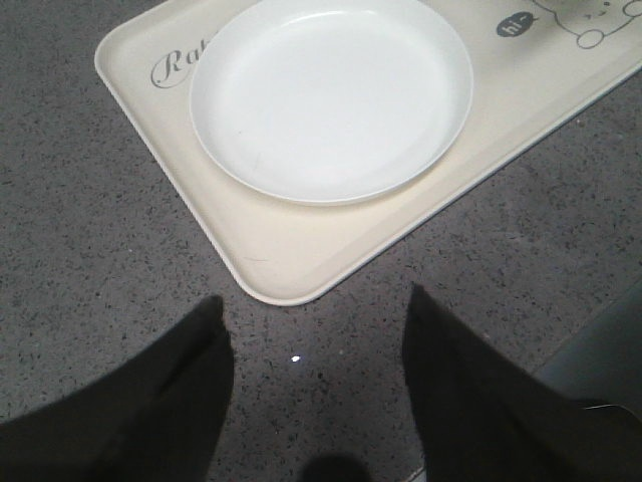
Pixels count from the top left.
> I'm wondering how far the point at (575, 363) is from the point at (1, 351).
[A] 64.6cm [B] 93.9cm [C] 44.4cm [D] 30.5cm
[D]
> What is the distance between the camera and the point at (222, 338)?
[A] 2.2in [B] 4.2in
[B]
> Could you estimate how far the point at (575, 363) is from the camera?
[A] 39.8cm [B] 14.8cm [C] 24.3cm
[C]
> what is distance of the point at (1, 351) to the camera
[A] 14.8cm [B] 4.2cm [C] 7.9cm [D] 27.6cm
[D]
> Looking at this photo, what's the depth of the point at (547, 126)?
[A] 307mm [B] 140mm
[A]
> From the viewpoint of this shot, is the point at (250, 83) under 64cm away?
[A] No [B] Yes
[B]
